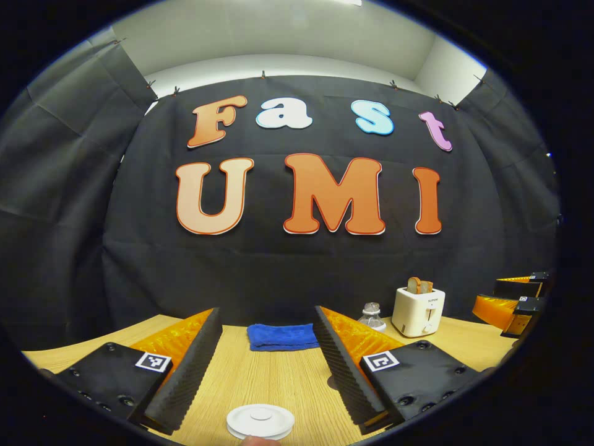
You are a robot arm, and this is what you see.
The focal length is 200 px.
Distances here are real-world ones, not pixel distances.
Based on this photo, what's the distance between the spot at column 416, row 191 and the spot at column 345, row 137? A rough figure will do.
roughly 38 centimeters
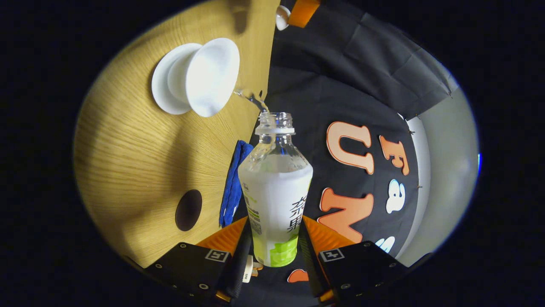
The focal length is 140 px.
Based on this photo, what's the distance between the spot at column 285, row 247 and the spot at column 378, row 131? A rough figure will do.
roughly 85 centimeters
